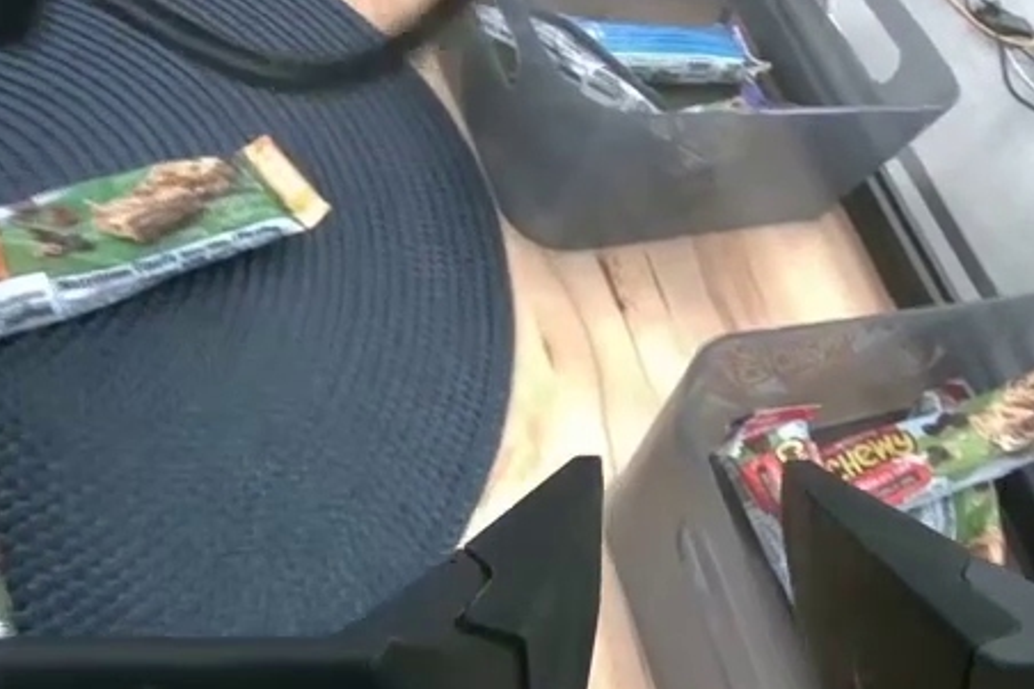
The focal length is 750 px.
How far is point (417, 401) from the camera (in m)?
0.236
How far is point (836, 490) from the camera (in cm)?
9.2
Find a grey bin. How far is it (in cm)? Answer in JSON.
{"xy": [609, 177], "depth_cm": 26.2}
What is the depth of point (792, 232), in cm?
35.2
